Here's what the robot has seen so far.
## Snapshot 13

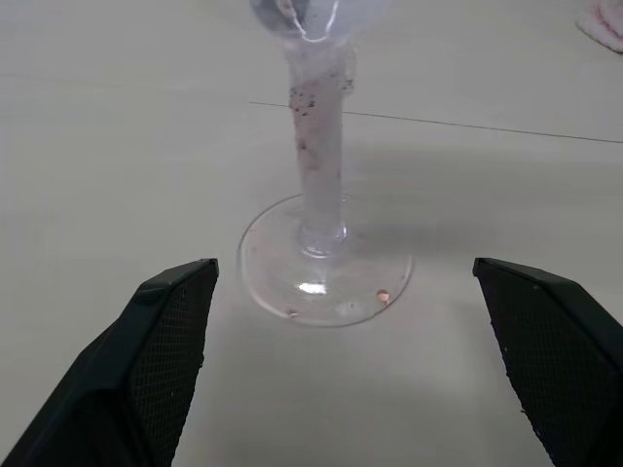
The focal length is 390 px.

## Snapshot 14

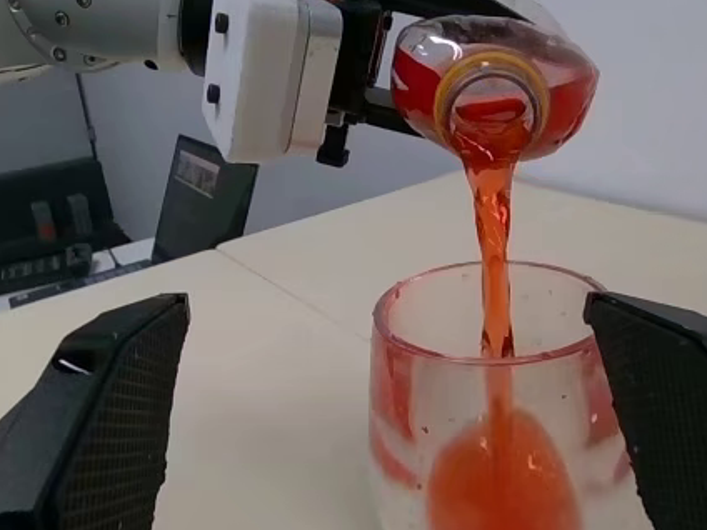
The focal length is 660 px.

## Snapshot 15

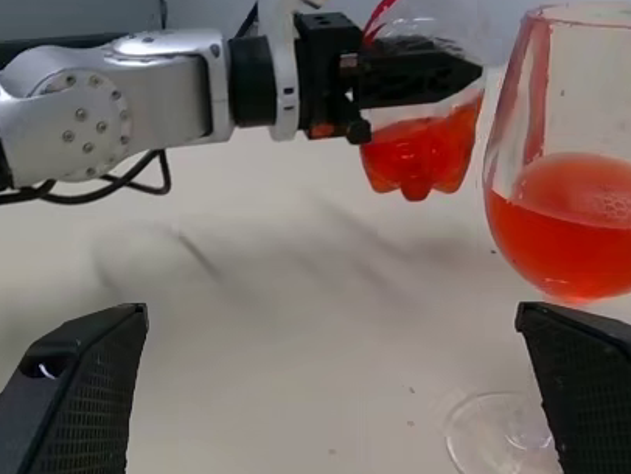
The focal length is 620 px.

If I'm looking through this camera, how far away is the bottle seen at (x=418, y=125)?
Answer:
35 centimeters
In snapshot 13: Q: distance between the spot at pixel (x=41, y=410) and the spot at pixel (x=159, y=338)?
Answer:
2 centimeters
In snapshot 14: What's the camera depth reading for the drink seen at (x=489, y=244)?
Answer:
20 centimeters
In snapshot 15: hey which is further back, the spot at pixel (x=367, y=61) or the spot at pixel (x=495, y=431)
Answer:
the spot at pixel (x=367, y=61)
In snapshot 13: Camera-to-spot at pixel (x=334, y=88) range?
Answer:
10 centimeters
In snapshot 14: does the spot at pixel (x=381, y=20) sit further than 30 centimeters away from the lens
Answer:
no
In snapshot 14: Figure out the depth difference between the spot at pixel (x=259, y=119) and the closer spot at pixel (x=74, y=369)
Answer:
12 centimeters
